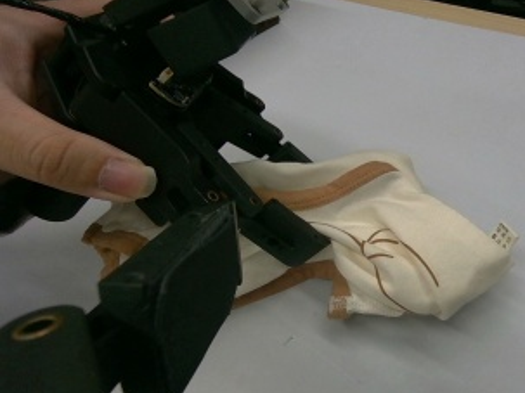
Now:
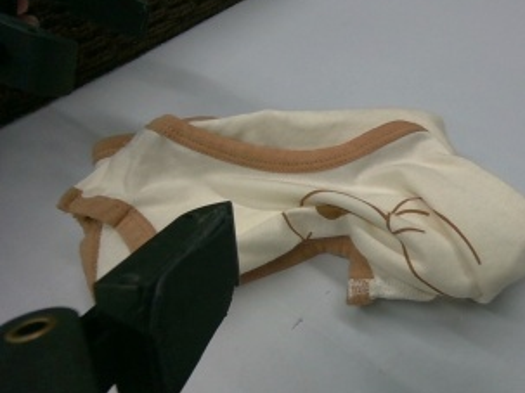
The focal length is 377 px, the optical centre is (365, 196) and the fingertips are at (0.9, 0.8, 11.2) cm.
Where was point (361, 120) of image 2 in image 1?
[340, 164]
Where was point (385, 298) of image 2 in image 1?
[361, 313]
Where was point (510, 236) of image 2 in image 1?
[464, 262]
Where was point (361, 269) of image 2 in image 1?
[341, 288]
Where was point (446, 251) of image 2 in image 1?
[410, 274]
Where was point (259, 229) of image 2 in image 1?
[254, 257]
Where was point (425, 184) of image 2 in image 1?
[394, 217]
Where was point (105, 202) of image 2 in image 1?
[122, 235]
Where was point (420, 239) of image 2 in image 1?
[389, 263]
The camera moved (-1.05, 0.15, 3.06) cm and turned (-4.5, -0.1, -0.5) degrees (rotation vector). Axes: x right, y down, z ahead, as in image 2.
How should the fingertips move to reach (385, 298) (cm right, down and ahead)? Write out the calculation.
In image 1: (361, 313)
Lens distortion: small
Corrected for the turn = (361, 313) rotated by (4.5, 0.1, 0.5) degrees = (361, 281)
Shift in x = 361 − 385 = -24 px
Pixels from centre = 361 − 365 = -4 px
Depth = (focal length × move right − pixels from centre × move ahead) ÷ shift = (377 × (-1.05) − (-4) × 3.06) ÷ (-24) = (-395.85 − (-12.24)) ÷ (-24) = -383.61 ÷ (-24) = 16.0 cm
Right of the camera = (x − centre x) × depth ÷ focal length = (385 − 365) × 16.0 ÷ 377 = 0.8 cm
Down from the camera = (y − centre y) × depth ÷ focal length = (298 − 196) × 16.0 ÷ 377 = 4.3 cm
Offset = (right, down, depth) − fingertips = (0.8, 4.3, 16.0) − (0.9, 0.8, 11.2) = (-0.1, 3.5, 4.8) cm
Between the fingers? no
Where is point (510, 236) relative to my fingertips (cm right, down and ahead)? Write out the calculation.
In image 1: (464, 262)
Lens distortion: small
Corrected for the turn = (464, 262) rotated by (4.5, 0.1, 0.5) degrees = (463, 233)
Shift in x = 463 − 510 = -47 px
Pixels from centre = 463 − 365 = 98 px
Depth = (focal length × move right − pixels from centre × move ahead) ÷ shift = (377 × (-1.05) − 98 × 3.06) ÷ (-47) = (-395.85 − 299.88) ÷ (-47) = -695.73 ÷ (-47) = 14.8 cm
Right of the camera = (x − centre x) × depth ÷ focal length = (510 − 365) × 14.8 ÷ 377 = 5.7 cm
Down from the camera = (y − centre y) × depth ÷ focal length = (236 − 196) × 14.8 ÷ 377 = 1.6 cm
Offset = (right, down, depth) − fingertips = (5.7, 1.6, 14.8) − (0.9, 0.8, 11.2) = (4.8, 0.8, 3.6) cm
Between the fingers? no
